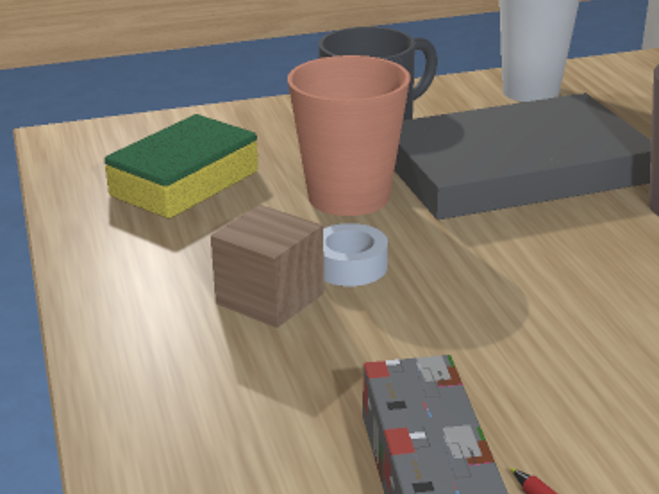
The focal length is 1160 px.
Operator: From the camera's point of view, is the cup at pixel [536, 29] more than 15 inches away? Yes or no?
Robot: Yes.
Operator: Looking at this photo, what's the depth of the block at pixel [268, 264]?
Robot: 27.2 inches.
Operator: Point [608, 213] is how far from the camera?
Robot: 32.8 inches.
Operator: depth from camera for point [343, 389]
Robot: 25.8 inches.
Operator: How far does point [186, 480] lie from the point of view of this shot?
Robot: 23.1 inches.
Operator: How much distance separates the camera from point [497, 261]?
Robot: 30.6 inches.
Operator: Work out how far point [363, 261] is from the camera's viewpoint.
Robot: 29.3 inches.
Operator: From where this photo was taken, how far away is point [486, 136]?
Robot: 34.9 inches.
